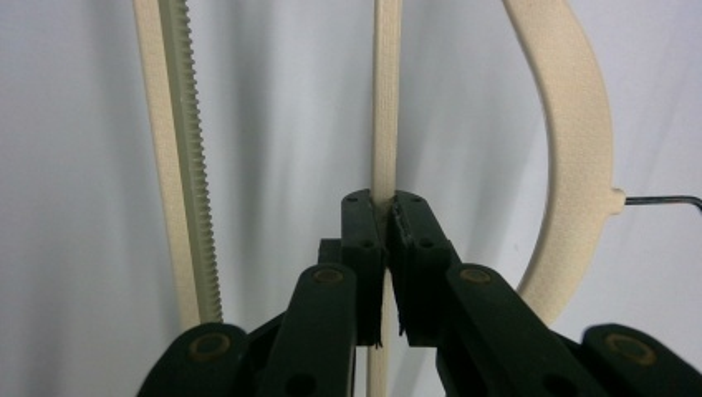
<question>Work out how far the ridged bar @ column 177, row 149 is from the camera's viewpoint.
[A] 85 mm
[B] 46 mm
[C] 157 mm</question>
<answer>[A] 85 mm</answer>
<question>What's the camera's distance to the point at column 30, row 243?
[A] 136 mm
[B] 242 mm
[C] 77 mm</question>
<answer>[A] 136 mm</answer>
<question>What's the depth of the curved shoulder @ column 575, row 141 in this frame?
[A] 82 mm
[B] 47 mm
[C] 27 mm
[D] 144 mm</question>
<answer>[A] 82 mm</answer>
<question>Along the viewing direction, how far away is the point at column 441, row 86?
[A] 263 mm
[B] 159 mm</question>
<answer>[B] 159 mm</answer>
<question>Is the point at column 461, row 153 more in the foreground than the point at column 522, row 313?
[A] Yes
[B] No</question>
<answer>[B] No</answer>
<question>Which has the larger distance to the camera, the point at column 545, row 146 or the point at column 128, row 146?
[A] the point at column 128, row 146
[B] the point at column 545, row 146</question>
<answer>[B] the point at column 545, row 146</answer>
